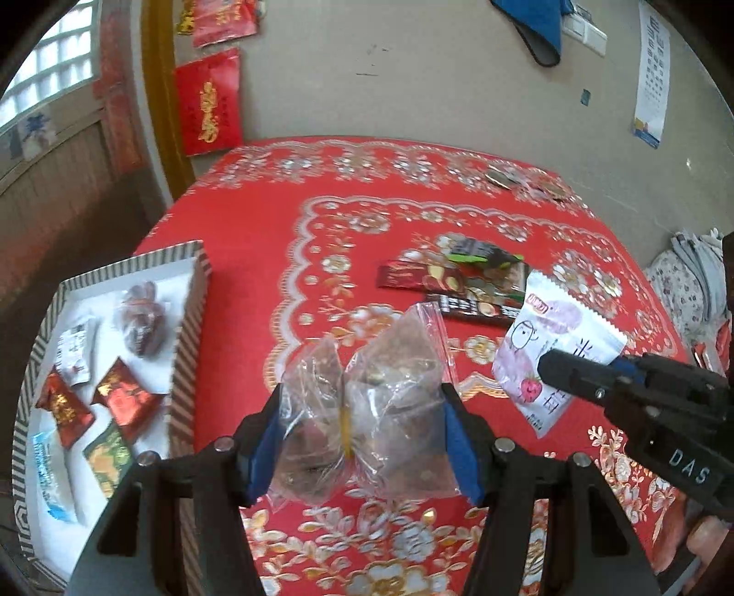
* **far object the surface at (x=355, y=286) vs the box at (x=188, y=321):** surface at (x=355, y=286)
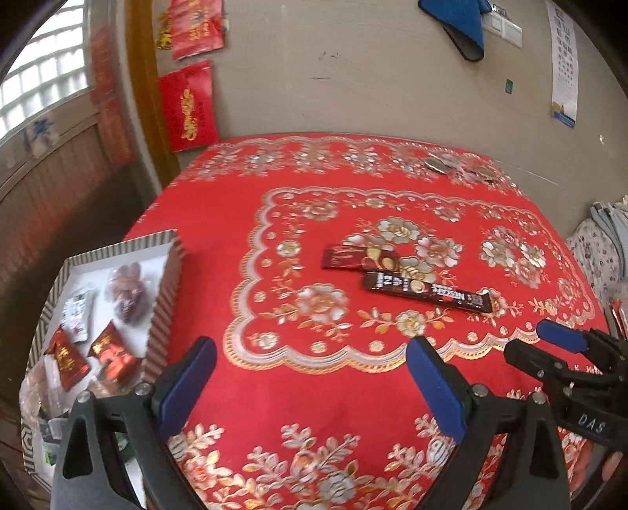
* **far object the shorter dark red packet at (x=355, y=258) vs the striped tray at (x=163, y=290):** shorter dark red packet
